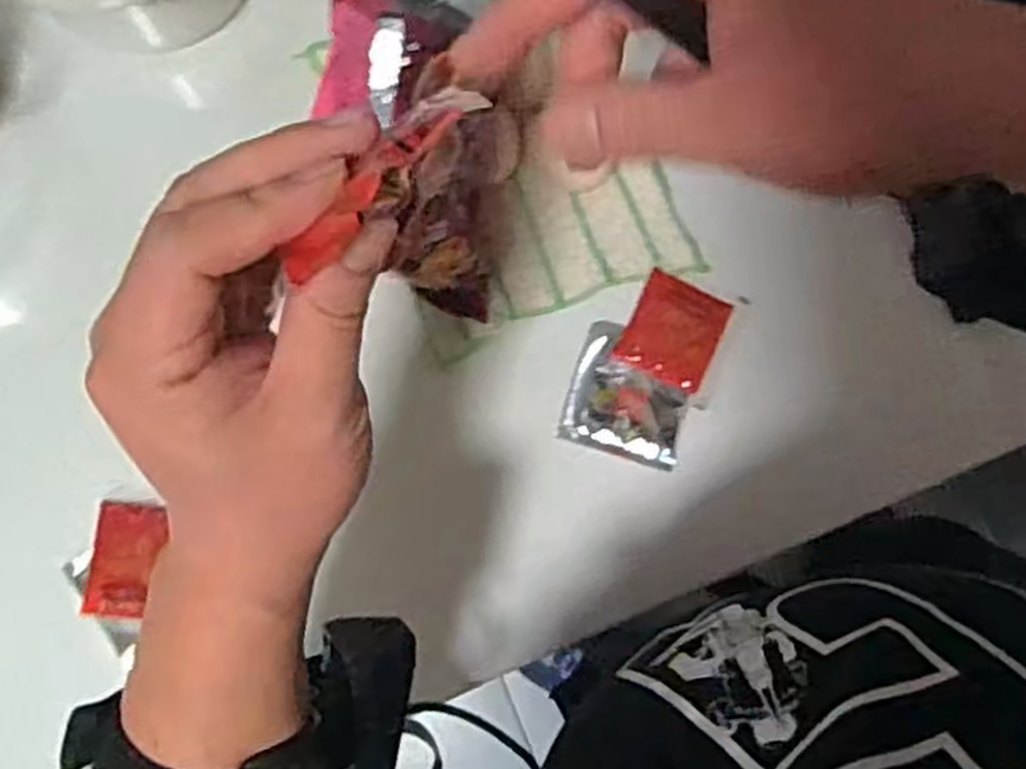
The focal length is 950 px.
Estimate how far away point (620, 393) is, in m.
0.575
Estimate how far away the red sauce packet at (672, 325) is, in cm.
58.3
